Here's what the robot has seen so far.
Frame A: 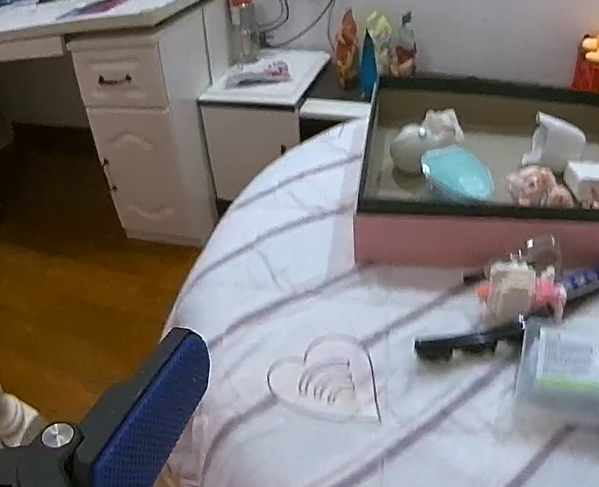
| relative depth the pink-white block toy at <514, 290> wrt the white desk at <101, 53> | -83.9 cm |
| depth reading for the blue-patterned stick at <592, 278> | 30.3 cm |
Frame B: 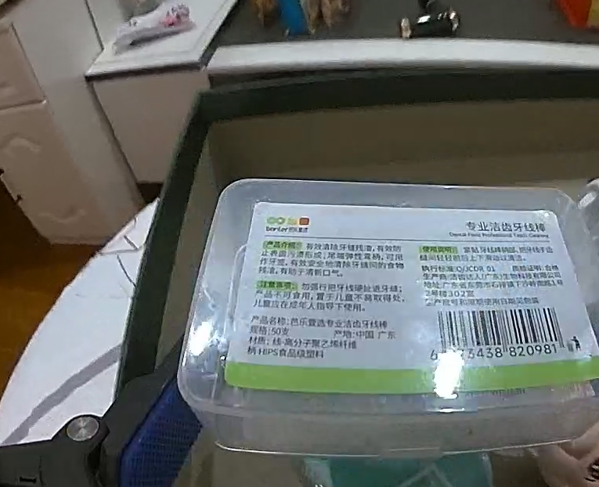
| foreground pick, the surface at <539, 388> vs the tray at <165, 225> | The surface at <539, 388> |
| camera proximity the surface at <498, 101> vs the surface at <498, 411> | The surface at <498, 411> |
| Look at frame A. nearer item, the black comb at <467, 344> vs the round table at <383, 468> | The round table |
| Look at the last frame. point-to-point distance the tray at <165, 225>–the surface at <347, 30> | 89.8 cm |
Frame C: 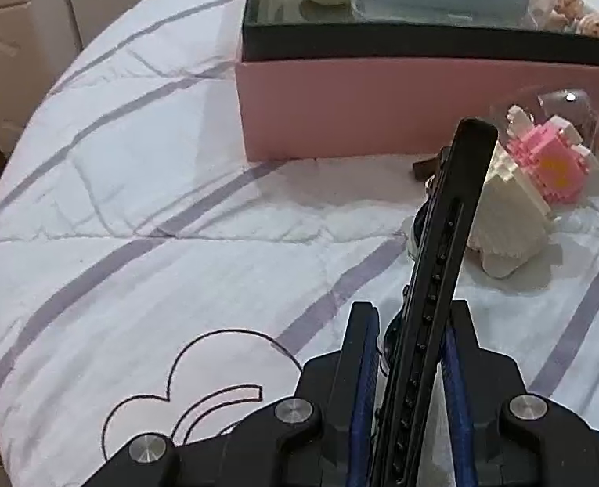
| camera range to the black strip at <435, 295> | 10.4 cm |
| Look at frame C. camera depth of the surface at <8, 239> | 16.9 cm |
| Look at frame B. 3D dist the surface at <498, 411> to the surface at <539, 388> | 0.9 cm |
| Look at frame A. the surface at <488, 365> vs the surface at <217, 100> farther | The surface at <217, 100> |
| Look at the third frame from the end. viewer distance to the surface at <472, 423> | 25.1 cm |
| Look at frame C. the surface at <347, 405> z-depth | 8.4 cm |
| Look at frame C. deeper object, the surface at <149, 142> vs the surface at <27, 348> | The surface at <149, 142> |
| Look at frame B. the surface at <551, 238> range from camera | 9.6 cm |
